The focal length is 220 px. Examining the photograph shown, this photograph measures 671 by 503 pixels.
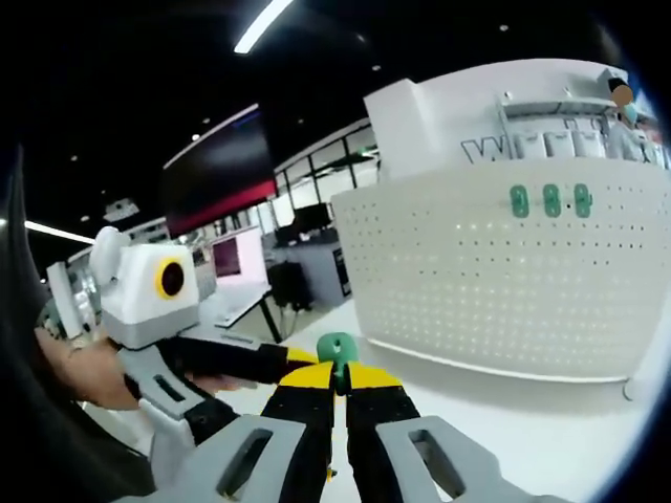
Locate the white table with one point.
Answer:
(545, 425)

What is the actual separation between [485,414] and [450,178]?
1.251 ft

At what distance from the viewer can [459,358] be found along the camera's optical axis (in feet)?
1.19

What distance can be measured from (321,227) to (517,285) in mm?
2992

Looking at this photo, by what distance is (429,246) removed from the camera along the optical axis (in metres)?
0.35

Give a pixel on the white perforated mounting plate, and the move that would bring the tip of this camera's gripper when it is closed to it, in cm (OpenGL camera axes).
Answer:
(514,282), offset (25.0, 2.1, -12.8)

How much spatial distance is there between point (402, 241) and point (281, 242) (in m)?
2.87

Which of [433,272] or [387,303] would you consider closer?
[433,272]

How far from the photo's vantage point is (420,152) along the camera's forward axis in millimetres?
2294

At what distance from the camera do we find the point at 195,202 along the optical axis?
0.70m

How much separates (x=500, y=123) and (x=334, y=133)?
3.01 metres

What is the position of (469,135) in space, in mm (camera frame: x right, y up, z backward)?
(1531, 1462, -1994)

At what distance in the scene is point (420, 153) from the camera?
7.562 feet

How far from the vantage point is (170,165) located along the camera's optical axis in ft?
2.23

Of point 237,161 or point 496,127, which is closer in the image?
point 237,161

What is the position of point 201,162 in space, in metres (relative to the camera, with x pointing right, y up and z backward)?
(-0.507, 0.357, -0.650)

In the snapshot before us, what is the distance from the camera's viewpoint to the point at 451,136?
2153 mm

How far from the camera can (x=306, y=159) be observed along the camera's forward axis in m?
4.61

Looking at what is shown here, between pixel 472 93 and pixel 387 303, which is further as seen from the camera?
pixel 472 93
